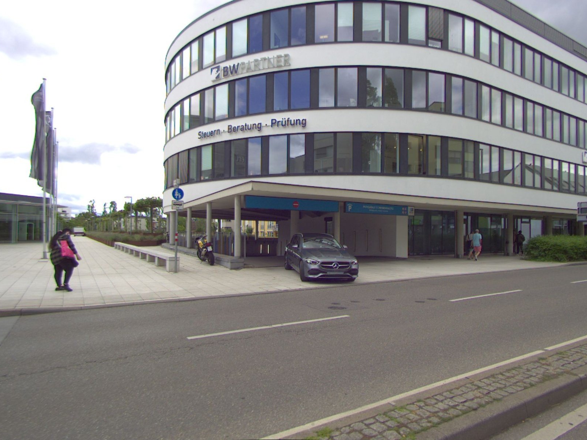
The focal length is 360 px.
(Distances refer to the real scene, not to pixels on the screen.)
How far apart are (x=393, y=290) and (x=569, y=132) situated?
100ft

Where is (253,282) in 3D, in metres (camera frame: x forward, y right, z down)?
(10.04, -1.11, 1.68)

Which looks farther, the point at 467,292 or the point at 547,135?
the point at 547,135

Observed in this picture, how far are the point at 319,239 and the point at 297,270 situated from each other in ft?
5.34

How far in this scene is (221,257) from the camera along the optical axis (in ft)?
49.0

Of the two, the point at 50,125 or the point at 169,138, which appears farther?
the point at 169,138

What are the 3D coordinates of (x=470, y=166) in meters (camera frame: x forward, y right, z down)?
(23.03, 11.05, -3.21)

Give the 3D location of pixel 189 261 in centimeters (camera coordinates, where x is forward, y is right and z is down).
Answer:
(1382, -404, 155)

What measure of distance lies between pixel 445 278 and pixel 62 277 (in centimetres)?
1123

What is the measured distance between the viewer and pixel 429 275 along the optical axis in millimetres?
12503

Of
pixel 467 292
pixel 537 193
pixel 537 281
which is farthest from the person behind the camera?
pixel 537 193

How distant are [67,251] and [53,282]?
791mm

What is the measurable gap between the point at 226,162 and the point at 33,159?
33.6 ft

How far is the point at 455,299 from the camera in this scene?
26.3ft

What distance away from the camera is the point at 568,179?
3023 cm

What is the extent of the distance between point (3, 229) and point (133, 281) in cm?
4573

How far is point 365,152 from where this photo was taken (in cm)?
2239

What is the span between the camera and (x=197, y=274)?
10836mm

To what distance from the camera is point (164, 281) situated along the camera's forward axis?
944cm

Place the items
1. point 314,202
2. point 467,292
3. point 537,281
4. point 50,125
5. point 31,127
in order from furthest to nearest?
point 50,125, point 31,127, point 314,202, point 537,281, point 467,292

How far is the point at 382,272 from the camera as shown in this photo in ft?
42.2

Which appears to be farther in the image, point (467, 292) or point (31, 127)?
point (31, 127)

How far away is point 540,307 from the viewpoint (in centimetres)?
709
